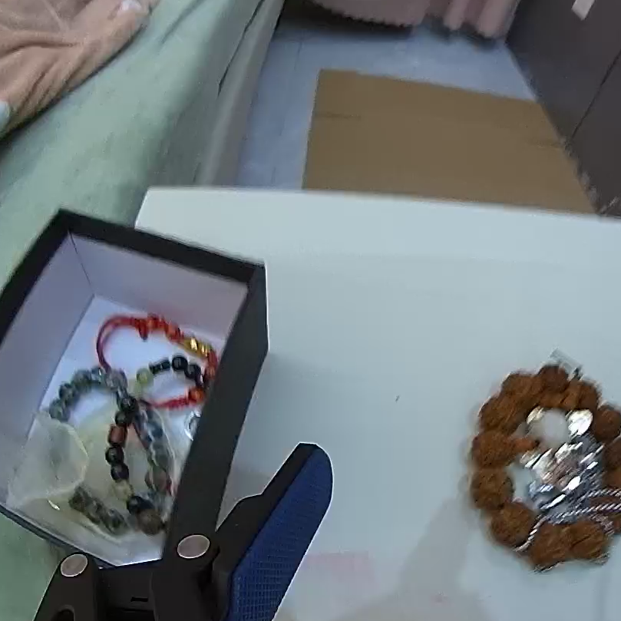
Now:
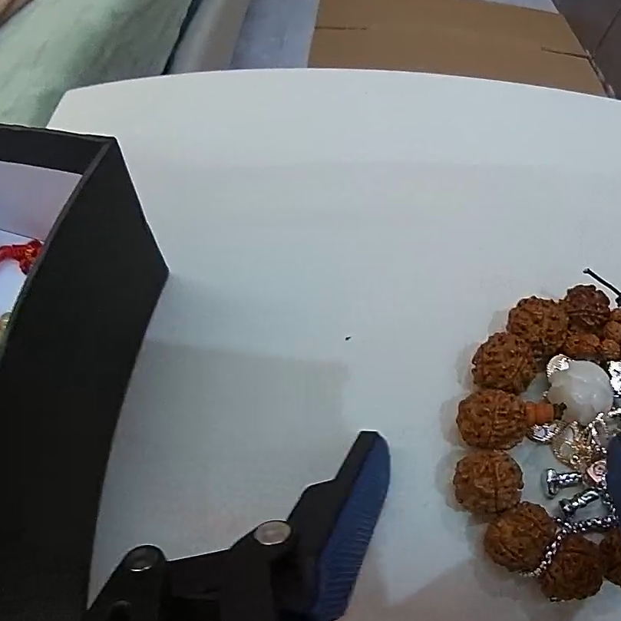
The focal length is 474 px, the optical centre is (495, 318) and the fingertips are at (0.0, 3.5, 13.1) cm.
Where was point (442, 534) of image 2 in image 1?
[463, 524]
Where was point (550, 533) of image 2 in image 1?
[532, 519]
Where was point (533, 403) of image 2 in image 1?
[519, 439]
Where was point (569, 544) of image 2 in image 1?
[545, 526]
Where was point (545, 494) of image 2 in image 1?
[528, 497]
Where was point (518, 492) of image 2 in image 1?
[511, 494]
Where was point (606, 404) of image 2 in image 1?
[568, 439]
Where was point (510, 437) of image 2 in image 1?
[505, 460]
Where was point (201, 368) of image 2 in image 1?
[267, 416]
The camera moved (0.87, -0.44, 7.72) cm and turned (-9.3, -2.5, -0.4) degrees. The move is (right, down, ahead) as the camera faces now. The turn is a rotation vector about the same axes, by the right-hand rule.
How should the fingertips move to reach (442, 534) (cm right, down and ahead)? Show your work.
Match in image 1: (463, 524)
Lens distortion: noticeable, but triangulation still works here
Without the rotation = (463, 524) rotated by (9.3, 2.5, 0.4) degrees = (484, 437)
Parallax in y = 437 - 534 = -97 px
Pixels from centre = 437 - 318 = 119 px
Depth = (focal length * move down - pixels from centre * move ahead) / parallax = (474 * (-0.44) - 119 * 7.72) / (-97) = (-208.56 - 918.68) / (-97) = -1127.24 / (-97) = 11.6 cm
Right of the camera ≈ -1.4 cm
Down from the camera ≈ 5.7 cm
Offset = (right, down, depth) - fingertips = (-1.4, 5.7, 11.6) - (0.0, 3.5, 13.1) = (-1.4, 2.2, -1.5) cm
Between the fingers? no
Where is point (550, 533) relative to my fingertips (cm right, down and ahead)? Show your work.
Match in image 1: (532, 519)
Lens distortion: noticeable, but triangulation still works here
Without the rotation = (532, 519) rotated by (9.3, 2.5, 0.4) degrees = (549, 434)
Parallax in y = 434 - 533 = -99 px
Pixels from centre = 434 - 318 = 116 px
Depth = (focal length * move down - pixels from centre * move ahead) / parallax = (474 * (-0.44) - 116 * 7.72) / (-99) = (-208.56 - 895.52) / (-99) = -1104.08 / (-99) = 11.2 cm
Right of the camera ≈ 1.4 cm
Down from the camera ≈ 5.5 cm
Offset = (right, down, depth) - fingertips = (1.4, 5.5, 11.2) - (0.0, 3.5, 13.1) = (1.4, 2.0, -1.9) cm
Between the fingers? maybe
